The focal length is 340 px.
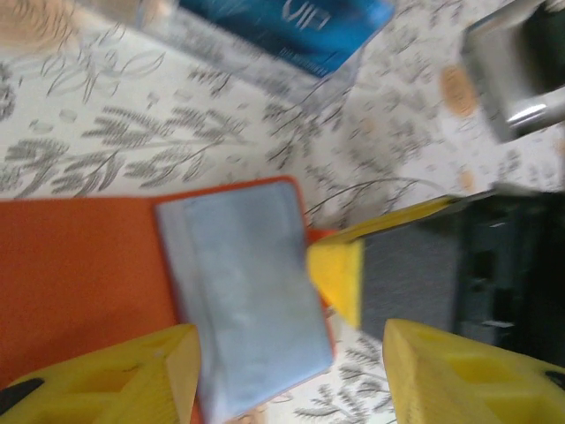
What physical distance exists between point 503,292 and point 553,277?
0.044ft

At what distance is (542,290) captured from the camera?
3.85 inches

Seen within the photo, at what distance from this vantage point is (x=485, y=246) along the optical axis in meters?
0.11

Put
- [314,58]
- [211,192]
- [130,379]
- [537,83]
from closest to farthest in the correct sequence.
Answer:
1. [130,379]
2. [537,83]
3. [211,192]
4. [314,58]

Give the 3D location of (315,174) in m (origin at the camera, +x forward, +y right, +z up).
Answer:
(0.188, 0.016, 0.021)

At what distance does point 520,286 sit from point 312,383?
114 millimetres

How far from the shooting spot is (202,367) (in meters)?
0.14

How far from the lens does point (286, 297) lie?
161 millimetres

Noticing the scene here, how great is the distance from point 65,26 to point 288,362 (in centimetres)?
17.3

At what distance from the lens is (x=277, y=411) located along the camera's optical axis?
166 millimetres

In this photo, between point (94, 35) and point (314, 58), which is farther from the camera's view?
point (314, 58)

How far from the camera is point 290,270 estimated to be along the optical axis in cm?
16.4

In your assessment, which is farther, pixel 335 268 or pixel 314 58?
pixel 314 58

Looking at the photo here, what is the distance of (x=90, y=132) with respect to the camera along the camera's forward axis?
141 mm

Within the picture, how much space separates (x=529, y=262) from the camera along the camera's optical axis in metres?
0.10

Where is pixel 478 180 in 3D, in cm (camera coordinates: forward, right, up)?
(25.2, 14.2, 2.4)

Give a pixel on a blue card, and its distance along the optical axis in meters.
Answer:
[282, 26], 0.162 meters

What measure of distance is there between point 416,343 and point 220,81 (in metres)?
0.14
